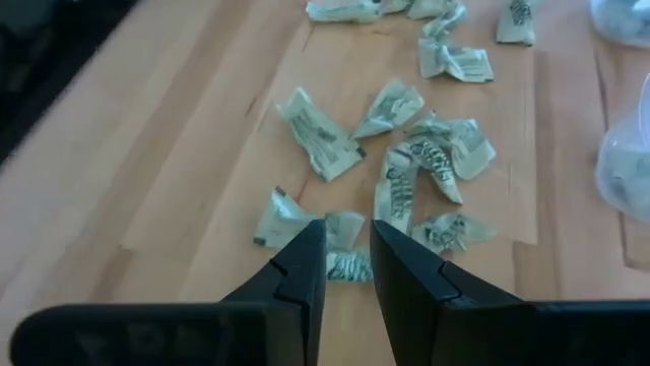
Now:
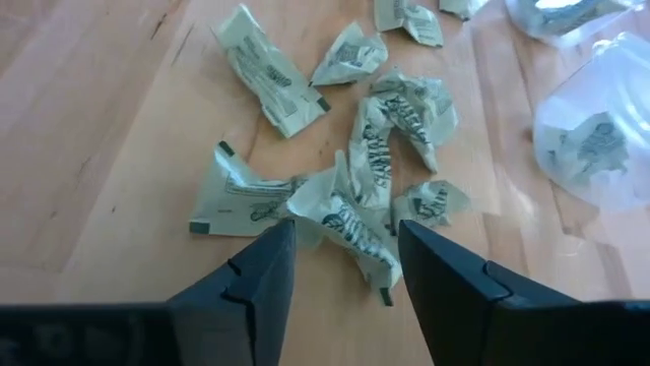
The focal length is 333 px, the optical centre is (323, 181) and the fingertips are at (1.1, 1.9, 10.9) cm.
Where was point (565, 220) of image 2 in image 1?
[630, 252]
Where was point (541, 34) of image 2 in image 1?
[639, 40]
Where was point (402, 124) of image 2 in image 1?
[426, 164]
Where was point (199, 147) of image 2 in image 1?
[267, 189]
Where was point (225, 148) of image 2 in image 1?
[279, 191]
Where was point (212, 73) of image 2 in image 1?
[281, 136]
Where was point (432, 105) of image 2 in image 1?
[460, 144]
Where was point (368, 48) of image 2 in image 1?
[402, 100]
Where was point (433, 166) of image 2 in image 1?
[455, 199]
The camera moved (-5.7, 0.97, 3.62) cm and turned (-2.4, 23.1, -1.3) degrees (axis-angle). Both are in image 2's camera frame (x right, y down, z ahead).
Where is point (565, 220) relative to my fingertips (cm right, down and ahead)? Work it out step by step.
In image 1: (630, 252)
Lens distortion: small
Corrected for the turn = (630, 252) rotated by (2.4, -23.1, 1.3) degrees = (439, 228)
Disparity in x = 439 - 565 = -126 px
Pixels from centre = 439 - 323 = 116 px
Depth = (focal length * move right - pixels from centre * move ahead) / disparity = (333 * (-5.7) - 116 * 3.62) / (-126) = (-1898.1 - 419.92) / (-126) = -2318.02 / (-126) = 18.4 cm
Right of the camera = (x - centre x) * depth / focal length = (565 - 323) * 18.4 / 333 = 13.4 cm
Down from the camera = (y - centre y) * depth / focal length = (220 - 181) * 18.4 / 333 = 2.2 cm
From the fingertips = (right, down, depth) - fingertips = (13.4, 2.2, 18.4) - (1.1, 1.9, 10.9) = (12.3, 0.3, 7.5) cm
Would closing now pinch that exact spot? no
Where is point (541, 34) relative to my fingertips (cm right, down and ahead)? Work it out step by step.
In image 1: (639, 40)
Lens distortion: small
Corrected for the turn = (639, 40) rotated by (2.4, -23.1, 1.3) degrees = (452, 62)
Disparity in x = 452 - 541 = -89 px
Pixels from centre = 452 - 323 = 129 px
Depth = (focal length * move right - pixels from centre * move ahead) / disparity = (333 * (-5.7) - 129 * 3.62) / (-89) = (-1898.1 - 466.98) / (-89) = -2365.08 / (-89) = 26.6 cm
Right of the camera ≈ 17.7 cm
Down from the camera ≈ -11.9 cm
From the fingertips = (right, down, depth) - fingertips = (17.7, -11.9, 26.6) - (1.1, 1.9, 10.9) = (16.6, -13.8, 15.7) cm
Would closing now pinch that exact spot? no
